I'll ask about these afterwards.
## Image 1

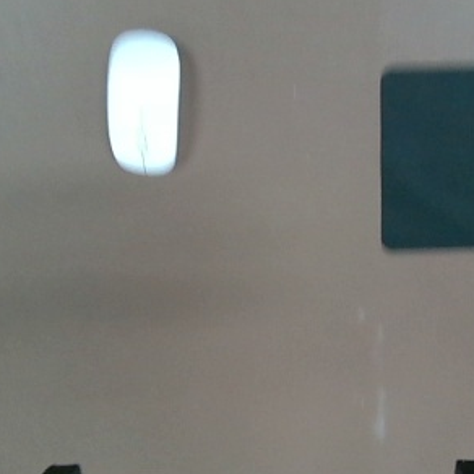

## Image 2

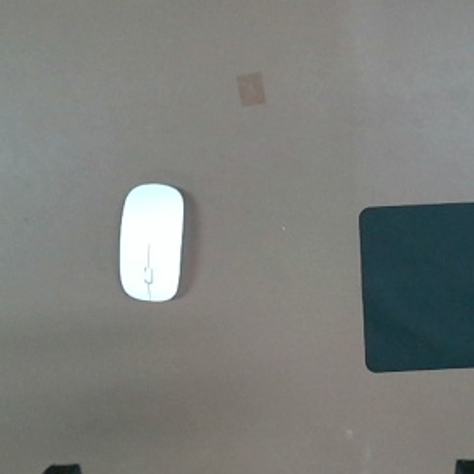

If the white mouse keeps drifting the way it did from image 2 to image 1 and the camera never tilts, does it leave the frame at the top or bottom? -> top
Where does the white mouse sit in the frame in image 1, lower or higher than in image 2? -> higher
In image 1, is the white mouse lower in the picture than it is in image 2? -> no
